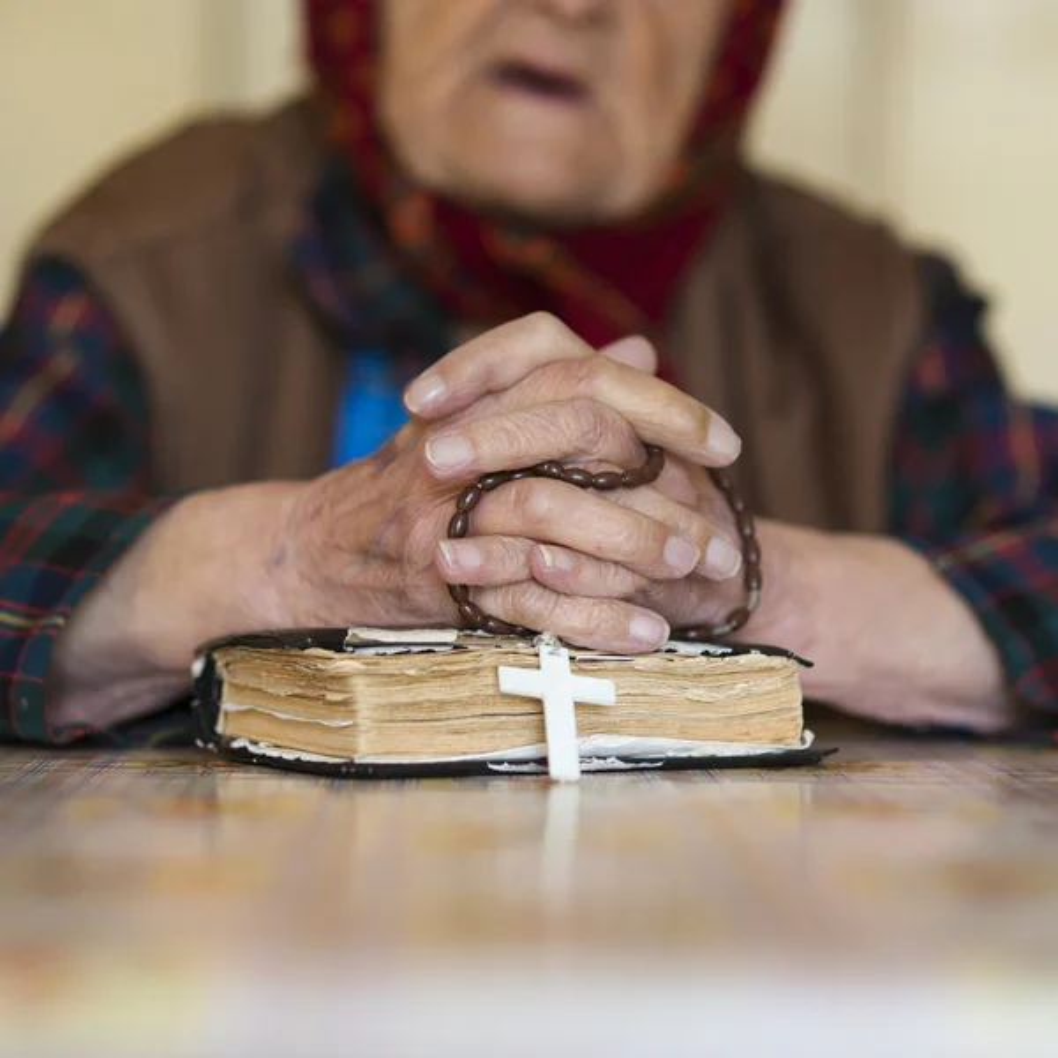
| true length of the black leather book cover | 17 cm. |
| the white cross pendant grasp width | 3 cm. |
